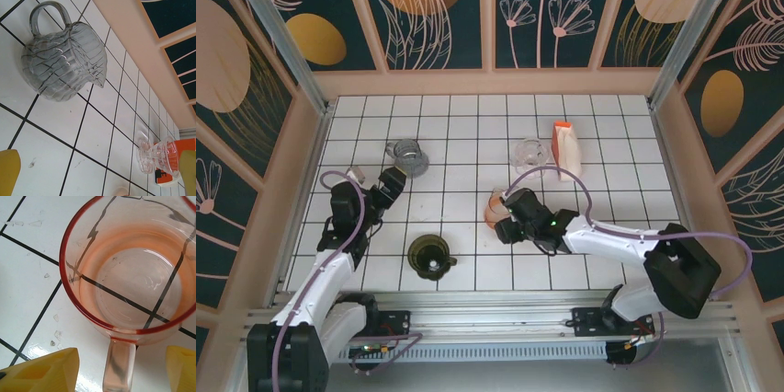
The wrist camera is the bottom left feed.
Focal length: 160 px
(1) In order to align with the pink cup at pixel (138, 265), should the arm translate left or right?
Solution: right
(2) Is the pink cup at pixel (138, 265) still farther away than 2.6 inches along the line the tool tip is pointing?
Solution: yes
